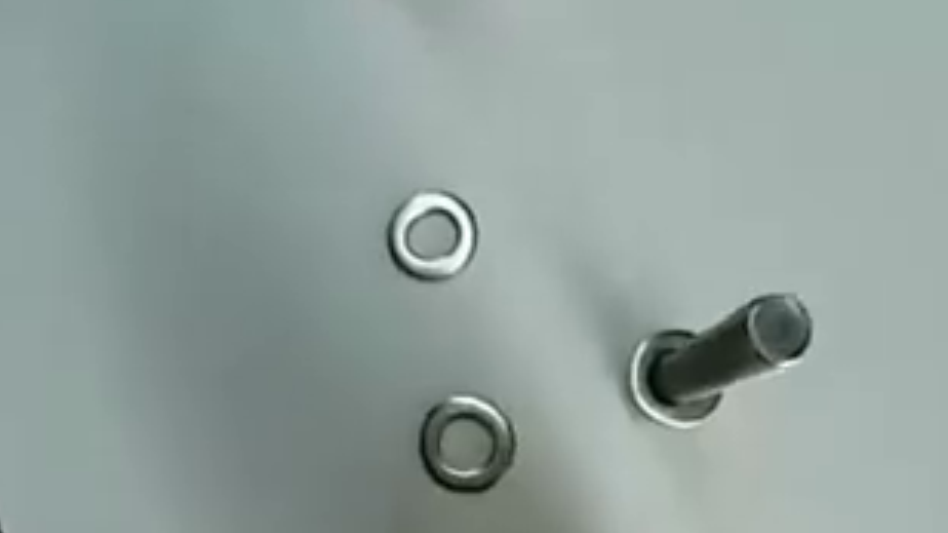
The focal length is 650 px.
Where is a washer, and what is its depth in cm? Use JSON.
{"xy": [432, 204], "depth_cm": 13.7}
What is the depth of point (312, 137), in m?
0.14
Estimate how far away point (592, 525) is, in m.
0.13
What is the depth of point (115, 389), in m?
0.13
